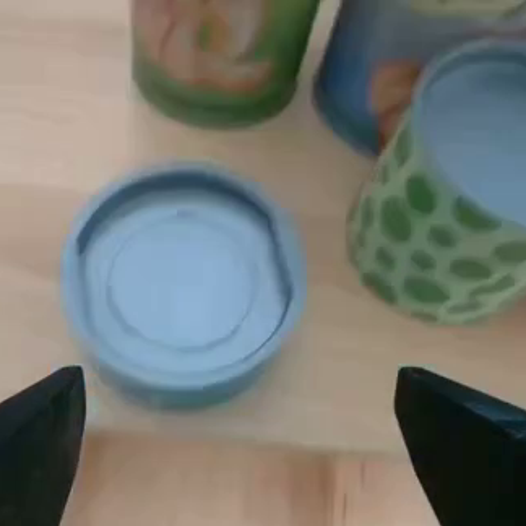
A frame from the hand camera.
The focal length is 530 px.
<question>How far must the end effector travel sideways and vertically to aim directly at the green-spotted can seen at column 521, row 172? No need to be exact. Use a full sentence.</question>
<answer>Centering the claw on the green-spotted can seen at column 521, row 172 means moving it 7 centimeters to the right and 4 centimeters up.</answer>
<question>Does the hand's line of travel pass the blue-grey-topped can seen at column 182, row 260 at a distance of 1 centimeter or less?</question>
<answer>No</answer>
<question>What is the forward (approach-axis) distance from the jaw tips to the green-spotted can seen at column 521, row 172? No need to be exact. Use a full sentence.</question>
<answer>Counting only the direction the gripper points, the green-spotted can seen at column 521, row 172 is ahead of the jaw tips by 4 centimeters.</answer>
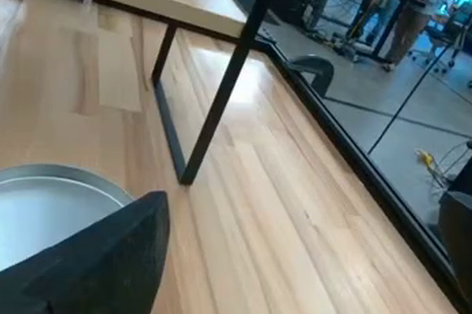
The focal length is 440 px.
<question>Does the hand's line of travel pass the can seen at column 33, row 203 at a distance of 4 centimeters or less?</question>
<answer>No</answer>
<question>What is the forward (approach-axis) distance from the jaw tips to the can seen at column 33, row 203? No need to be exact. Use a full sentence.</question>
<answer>Counting only the direction the gripper points, the can seen at column 33, row 203 is ahead of the jaw tips by 6 centimeters.</answer>
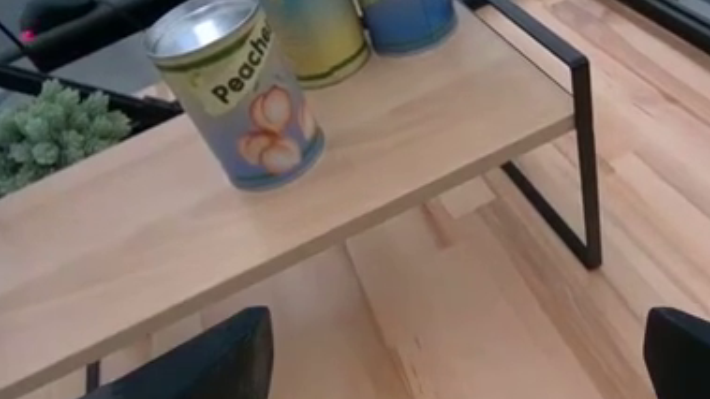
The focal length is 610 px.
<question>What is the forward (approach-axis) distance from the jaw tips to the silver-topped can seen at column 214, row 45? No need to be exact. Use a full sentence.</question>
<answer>Counting only the direction the gripper points, the silver-topped can seen at column 214, row 45 is ahead of the jaw tips by 22 centimeters.</answer>
